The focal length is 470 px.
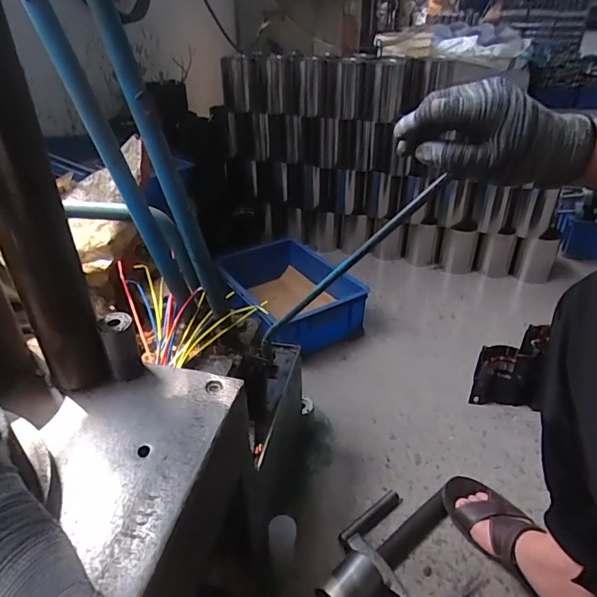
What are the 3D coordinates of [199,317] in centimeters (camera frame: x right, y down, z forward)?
(-15.3, 2.9, 72.0)

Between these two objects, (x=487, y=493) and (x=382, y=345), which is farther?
(x=382, y=345)

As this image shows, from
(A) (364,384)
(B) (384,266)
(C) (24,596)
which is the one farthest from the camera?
(B) (384,266)

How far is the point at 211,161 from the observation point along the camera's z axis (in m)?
1.593

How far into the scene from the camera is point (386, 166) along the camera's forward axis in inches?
58.75

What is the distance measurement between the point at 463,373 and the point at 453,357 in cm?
6.5

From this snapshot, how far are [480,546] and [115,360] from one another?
686 millimetres

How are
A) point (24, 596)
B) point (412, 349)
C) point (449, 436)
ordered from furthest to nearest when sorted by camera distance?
point (412, 349) > point (449, 436) > point (24, 596)

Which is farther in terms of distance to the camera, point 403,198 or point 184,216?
point 403,198

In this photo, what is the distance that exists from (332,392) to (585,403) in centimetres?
62.3

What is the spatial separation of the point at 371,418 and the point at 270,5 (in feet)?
6.560

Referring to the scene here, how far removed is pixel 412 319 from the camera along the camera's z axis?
1.364 metres

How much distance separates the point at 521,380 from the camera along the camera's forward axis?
3.340 ft

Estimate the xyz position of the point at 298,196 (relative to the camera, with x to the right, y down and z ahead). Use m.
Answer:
(0.001, -0.362, 1.658)

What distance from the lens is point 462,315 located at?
136.7 centimetres

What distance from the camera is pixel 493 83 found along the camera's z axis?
39.4 centimetres

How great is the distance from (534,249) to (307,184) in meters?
0.767

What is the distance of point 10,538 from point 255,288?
1.231 meters

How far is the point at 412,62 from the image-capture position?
136.7cm

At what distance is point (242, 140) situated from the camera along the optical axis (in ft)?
5.221

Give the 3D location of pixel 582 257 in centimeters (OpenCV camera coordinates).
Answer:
(97.4, -14.0, 160.2)

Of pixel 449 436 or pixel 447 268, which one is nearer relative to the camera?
pixel 449 436

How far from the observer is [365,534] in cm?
81.2
